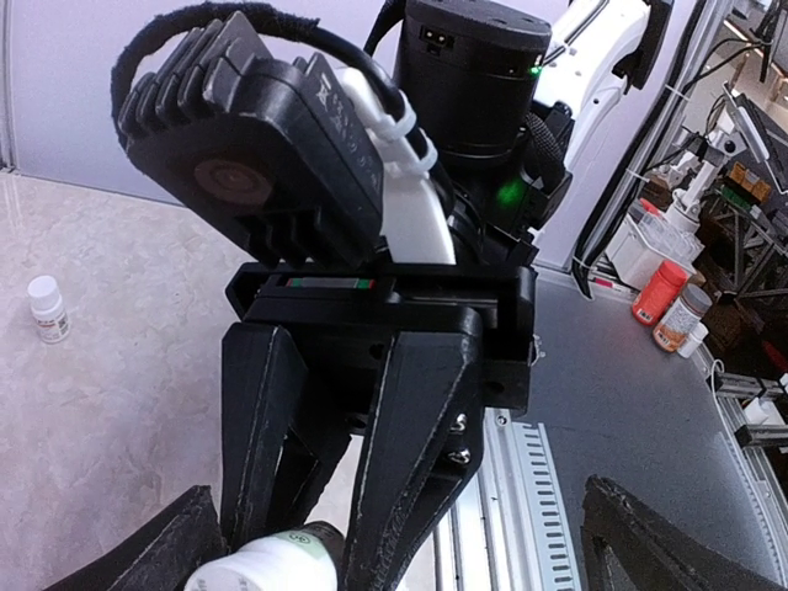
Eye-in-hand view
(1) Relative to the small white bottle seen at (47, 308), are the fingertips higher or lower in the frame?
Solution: lower
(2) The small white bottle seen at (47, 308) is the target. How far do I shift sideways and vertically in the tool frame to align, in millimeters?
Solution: left by 303 mm, then down by 52 mm
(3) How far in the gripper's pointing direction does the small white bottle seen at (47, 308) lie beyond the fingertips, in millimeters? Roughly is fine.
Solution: ~199 mm
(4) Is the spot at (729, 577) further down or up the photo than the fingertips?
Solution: down
